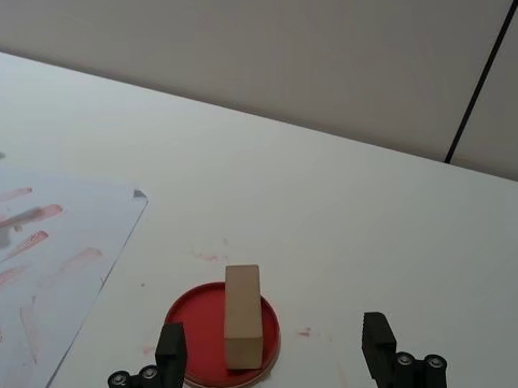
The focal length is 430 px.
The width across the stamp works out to 1.8 centimeters.
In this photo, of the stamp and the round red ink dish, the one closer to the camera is the stamp.
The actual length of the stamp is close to 5.6 centimeters.
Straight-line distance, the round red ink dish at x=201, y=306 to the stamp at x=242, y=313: 5.1 centimeters.
